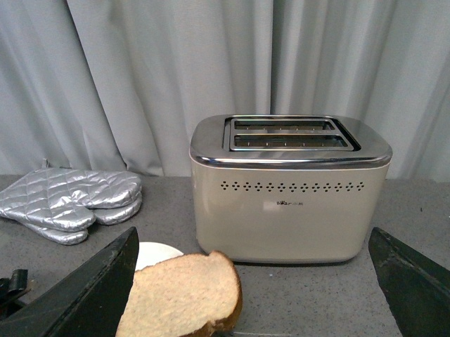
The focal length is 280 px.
the toaster measured width - 23.5 centimeters
the toaster depth (from camera) - 33.3 centimeters
measured depth of the bread - 29.2 centimeters
